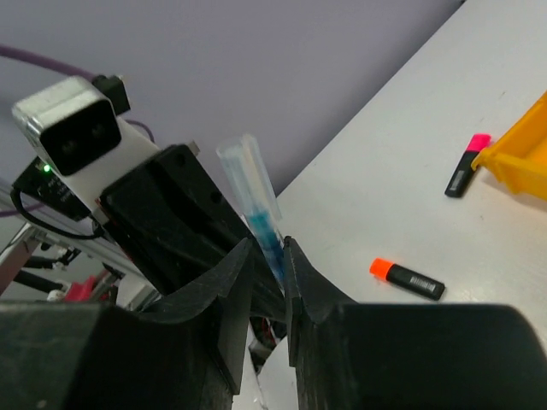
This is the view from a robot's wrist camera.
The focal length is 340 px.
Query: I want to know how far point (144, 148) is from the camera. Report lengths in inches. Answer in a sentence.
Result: Point (144, 148) appears at a camera distance of 8.4 inches.
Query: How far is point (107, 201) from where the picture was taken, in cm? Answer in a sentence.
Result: Point (107, 201) lies at roughly 18.7 centimeters from the camera.
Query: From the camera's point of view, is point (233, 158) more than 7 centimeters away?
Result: Yes.
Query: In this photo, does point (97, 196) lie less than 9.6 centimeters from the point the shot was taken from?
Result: No.
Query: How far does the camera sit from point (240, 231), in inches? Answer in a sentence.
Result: Relative to the camera, point (240, 231) sits at a depth of 8.0 inches.
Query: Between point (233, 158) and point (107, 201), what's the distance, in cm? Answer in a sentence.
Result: Point (233, 158) and point (107, 201) are 10.0 centimeters apart.
